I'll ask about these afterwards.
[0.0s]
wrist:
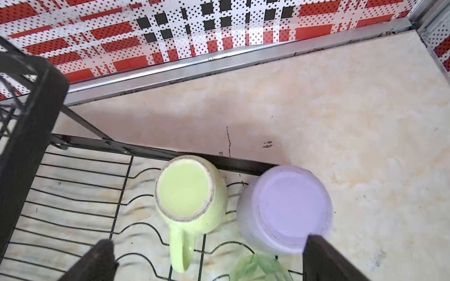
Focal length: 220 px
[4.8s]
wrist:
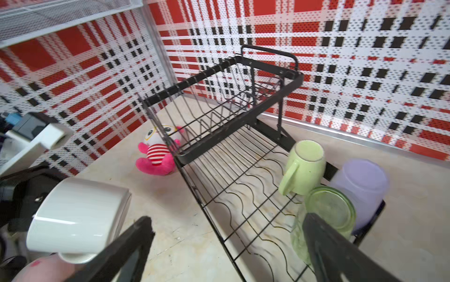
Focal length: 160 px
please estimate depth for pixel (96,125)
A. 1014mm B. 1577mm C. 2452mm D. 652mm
D. 652mm
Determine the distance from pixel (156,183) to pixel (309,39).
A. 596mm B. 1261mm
A. 596mm
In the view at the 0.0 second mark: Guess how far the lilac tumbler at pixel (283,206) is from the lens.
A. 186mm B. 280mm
A. 186mm
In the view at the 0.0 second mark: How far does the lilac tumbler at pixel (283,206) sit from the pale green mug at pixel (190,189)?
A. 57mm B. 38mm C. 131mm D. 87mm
D. 87mm
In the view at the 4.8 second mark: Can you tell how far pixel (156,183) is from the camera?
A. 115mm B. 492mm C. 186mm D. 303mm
B. 492mm
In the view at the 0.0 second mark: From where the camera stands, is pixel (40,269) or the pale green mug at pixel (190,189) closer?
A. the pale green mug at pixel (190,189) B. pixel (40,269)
A. the pale green mug at pixel (190,189)
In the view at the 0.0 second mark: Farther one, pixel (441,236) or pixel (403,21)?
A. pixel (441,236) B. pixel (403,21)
B. pixel (403,21)
